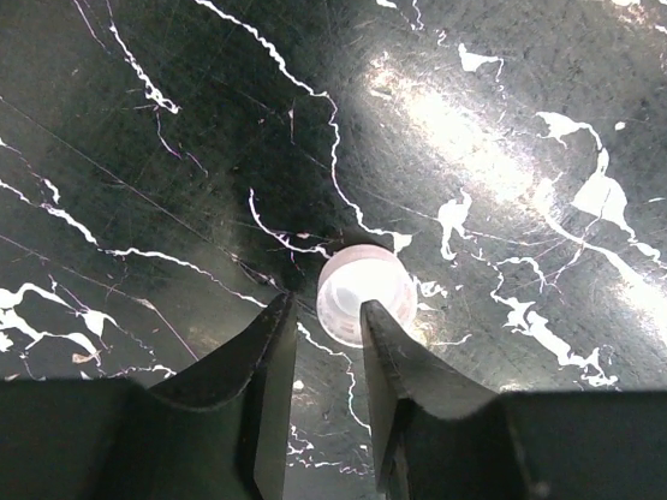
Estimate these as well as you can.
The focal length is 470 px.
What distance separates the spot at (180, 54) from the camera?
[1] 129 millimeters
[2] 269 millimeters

[1]

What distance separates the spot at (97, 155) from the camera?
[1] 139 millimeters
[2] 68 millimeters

[1]

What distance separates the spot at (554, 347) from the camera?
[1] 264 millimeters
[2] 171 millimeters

[2]

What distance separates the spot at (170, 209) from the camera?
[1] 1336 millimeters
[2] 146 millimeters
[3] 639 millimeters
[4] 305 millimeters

[2]

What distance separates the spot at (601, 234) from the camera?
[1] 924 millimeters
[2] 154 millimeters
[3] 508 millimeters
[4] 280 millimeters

[2]

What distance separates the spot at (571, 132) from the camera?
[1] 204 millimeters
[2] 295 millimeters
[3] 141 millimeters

[3]

